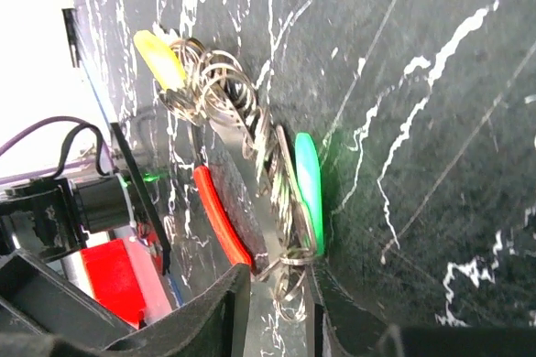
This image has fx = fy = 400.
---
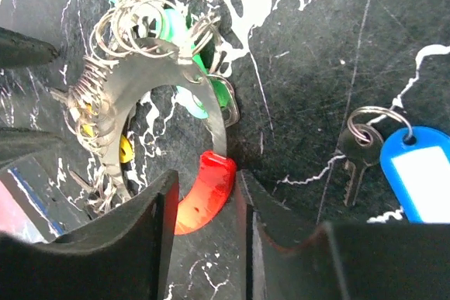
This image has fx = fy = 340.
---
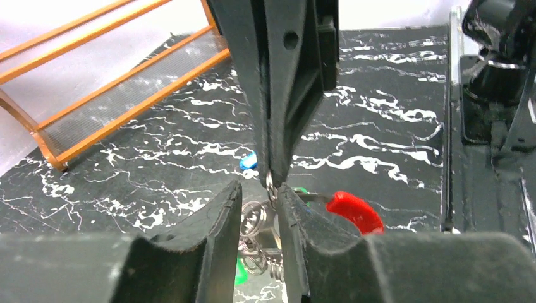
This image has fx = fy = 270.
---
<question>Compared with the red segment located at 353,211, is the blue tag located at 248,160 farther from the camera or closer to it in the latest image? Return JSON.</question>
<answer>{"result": "farther"}</answer>
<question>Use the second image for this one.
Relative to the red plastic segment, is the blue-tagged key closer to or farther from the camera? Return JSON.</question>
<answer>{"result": "closer"}</answer>
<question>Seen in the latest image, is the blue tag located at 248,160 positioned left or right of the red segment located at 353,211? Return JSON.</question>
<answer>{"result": "left"}</answer>
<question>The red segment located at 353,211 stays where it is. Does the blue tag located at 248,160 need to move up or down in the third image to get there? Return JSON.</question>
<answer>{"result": "down"}</answer>
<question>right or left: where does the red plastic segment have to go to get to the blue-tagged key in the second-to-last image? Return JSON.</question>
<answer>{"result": "right"}</answer>
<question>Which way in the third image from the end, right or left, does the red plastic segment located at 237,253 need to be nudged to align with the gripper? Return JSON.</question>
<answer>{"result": "right"}</answer>
